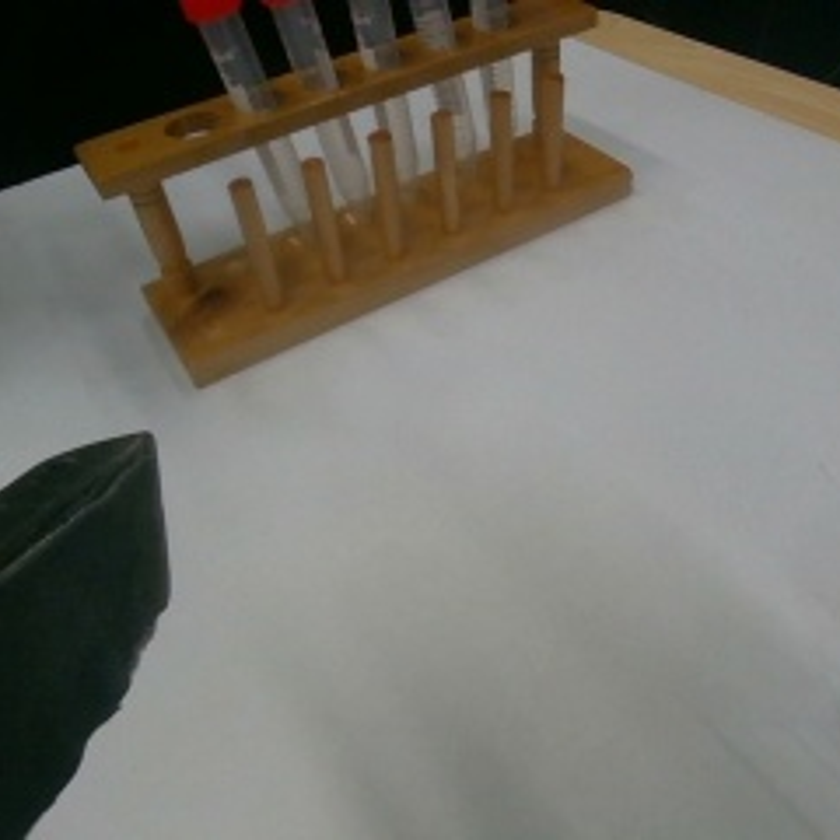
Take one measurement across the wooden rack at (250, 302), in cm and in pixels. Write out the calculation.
True size: about 19.3 cm
Edge pixels: (157, 258), (560, 79)
Size in pixels = sqrt((560 - 157)^2 + (258 - 79)^2) = 441 px
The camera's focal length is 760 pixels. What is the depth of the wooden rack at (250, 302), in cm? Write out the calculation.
Distance = focal length * true size / size in pixels = 760 * 19.3 / 441 = 33.3 cm
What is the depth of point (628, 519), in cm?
26.0
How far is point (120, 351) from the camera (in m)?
0.342
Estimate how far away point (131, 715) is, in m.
0.223
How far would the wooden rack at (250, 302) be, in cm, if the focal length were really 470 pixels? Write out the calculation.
Distance = focal length * true size / size in pixels = 470 * 19.3 / 441 = 20.6 cm
